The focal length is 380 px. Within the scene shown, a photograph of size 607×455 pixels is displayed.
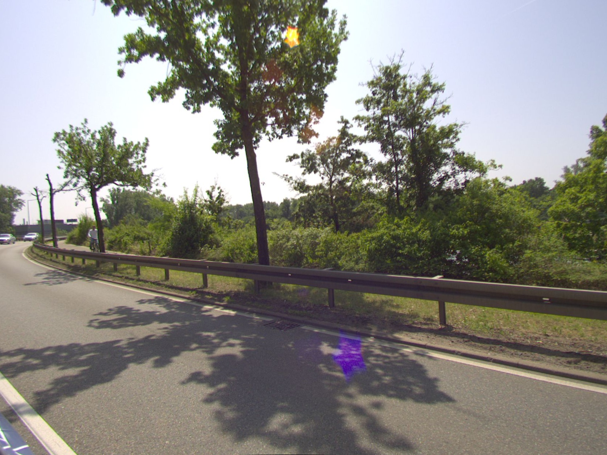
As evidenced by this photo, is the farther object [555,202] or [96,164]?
[96,164]

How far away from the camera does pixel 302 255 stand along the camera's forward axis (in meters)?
12.5

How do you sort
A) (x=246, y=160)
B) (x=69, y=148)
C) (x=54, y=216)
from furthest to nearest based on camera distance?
(x=54, y=216) → (x=69, y=148) → (x=246, y=160)

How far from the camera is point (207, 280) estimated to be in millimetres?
9487

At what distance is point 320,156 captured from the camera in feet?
60.9

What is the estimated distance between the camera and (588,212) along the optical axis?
917cm

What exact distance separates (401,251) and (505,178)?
13.8 feet

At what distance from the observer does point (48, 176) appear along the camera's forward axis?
81.4 feet

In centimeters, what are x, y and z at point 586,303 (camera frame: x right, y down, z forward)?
(304, 80, 417)

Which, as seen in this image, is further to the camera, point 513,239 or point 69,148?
point 69,148

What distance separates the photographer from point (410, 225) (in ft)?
34.9

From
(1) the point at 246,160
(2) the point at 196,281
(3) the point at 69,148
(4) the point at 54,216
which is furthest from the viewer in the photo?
(4) the point at 54,216

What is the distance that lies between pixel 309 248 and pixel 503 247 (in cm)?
681

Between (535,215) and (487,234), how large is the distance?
4.78 feet

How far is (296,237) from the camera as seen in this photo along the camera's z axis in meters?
12.8

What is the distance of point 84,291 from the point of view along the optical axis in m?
10.0

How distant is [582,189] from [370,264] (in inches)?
234

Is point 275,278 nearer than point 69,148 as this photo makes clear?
Yes

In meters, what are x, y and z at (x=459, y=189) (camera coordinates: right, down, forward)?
(5.14, -1.21, 12.69)

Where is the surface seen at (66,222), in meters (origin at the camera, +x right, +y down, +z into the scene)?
(-25.97, -0.49, 40.53)

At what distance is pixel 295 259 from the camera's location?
12362 mm

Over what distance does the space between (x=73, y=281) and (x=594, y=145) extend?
16.2 m

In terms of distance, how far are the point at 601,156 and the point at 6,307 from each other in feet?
50.2
